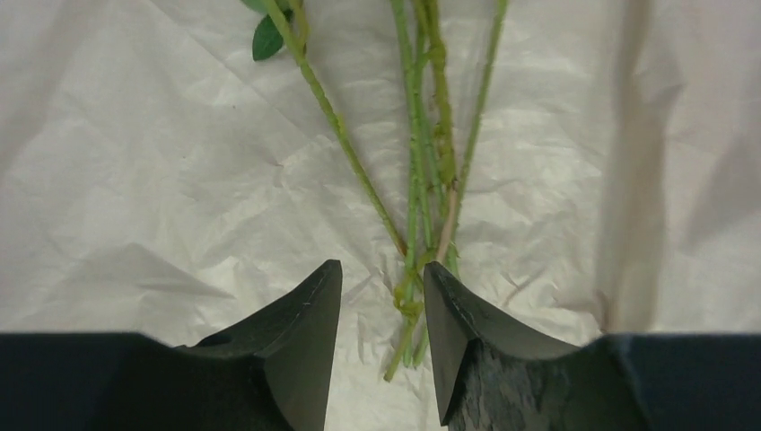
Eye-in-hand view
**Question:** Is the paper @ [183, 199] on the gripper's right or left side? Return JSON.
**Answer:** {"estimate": "left"}

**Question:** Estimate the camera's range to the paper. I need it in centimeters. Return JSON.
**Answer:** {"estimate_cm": 21.9}

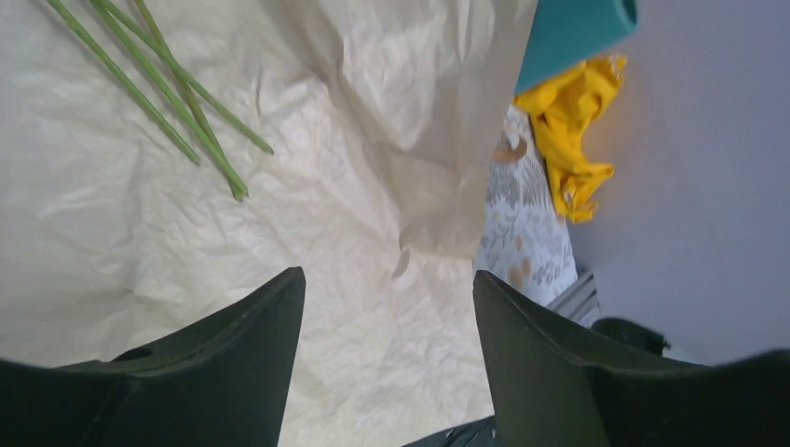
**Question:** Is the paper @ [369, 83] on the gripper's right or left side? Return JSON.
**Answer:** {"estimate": "left"}

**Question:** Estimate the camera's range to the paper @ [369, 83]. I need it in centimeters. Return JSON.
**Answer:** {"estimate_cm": 30.0}

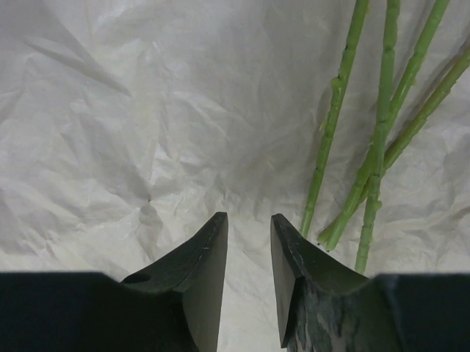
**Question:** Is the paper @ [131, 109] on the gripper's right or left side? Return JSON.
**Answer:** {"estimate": "left"}

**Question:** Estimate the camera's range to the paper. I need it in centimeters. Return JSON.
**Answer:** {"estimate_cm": 15.4}

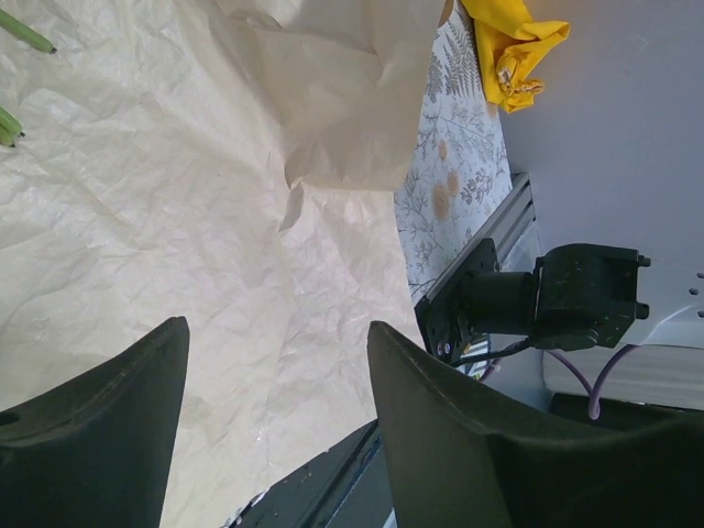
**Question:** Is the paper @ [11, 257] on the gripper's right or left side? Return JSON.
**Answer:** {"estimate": "left"}

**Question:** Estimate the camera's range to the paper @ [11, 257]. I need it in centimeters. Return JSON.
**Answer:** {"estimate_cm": 18.2}

